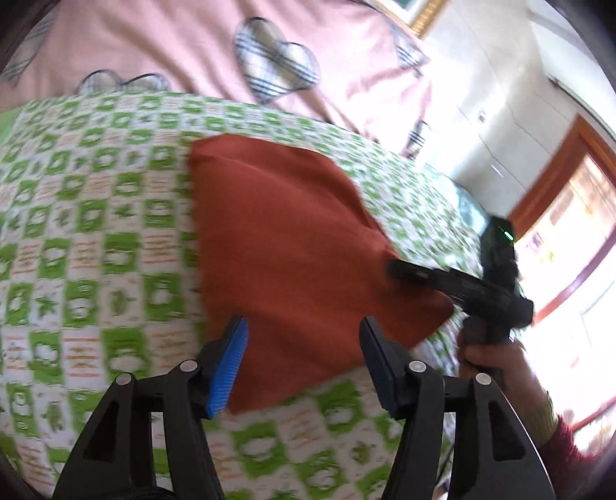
<question>I'd like to know how much farther the spot at pixel (x=132, y=147) is than the spot at pixel (x=315, y=328) from where the camera is. Tell me briefly.</question>
<answer>By about 5.8 centimetres.</answer>
<question>Between the spot at pixel (x=397, y=173) and the spot at pixel (x=210, y=137), how far is it? Tell me briefly.</question>
<answer>Roughly 46.5 centimetres.</answer>
<question>Depth-wise, which is further back, the spot at pixel (x=366, y=416) or the spot at pixel (x=350, y=107)? Tell me briefly.</question>
<answer>The spot at pixel (x=350, y=107) is more distant.</answer>
<question>What's the camera depth reading for the spot at pixel (x=210, y=137)? Tell me briefly.</question>
<answer>The camera is 27.5 centimetres from the spot at pixel (x=210, y=137).</answer>
<question>How far off is the spot at pixel (x=397, y=173) from whoever took this picture? Tell me briefly.</question>
<answer>I'd estimate 55.3 centimetres.</answer>
<question>What's the camera's distance to the spot at pixel (x=340, y=295)? Tell me briefly.</question>
<answer>Its depth is about 20.4 centimetres.</answer>
